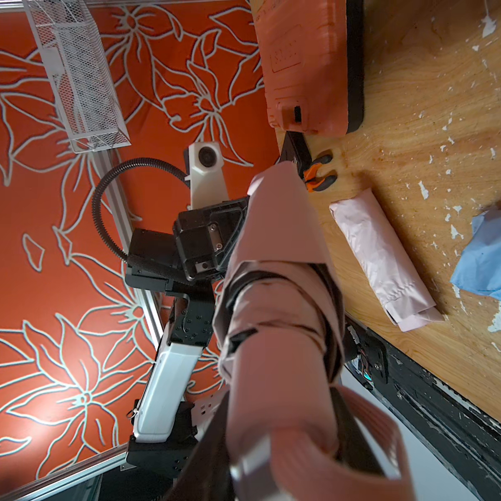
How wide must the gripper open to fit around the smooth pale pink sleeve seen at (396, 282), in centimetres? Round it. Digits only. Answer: 6
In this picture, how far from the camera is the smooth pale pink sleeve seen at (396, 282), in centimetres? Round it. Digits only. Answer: 34
